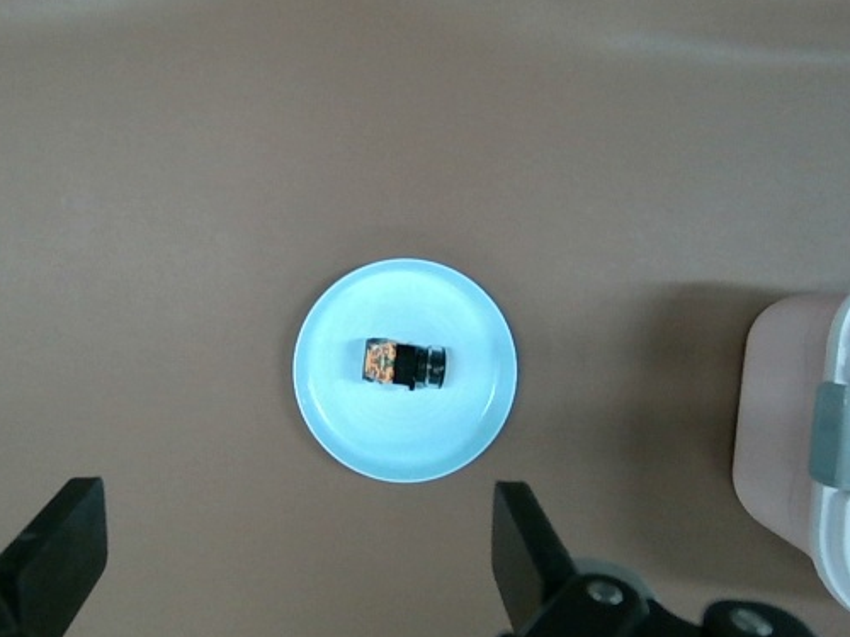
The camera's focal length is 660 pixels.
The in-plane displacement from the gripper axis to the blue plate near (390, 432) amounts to 5.2 centimetres to the right and 11.2 centimetres down.
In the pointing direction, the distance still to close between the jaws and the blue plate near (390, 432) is 39.0 centimetres.
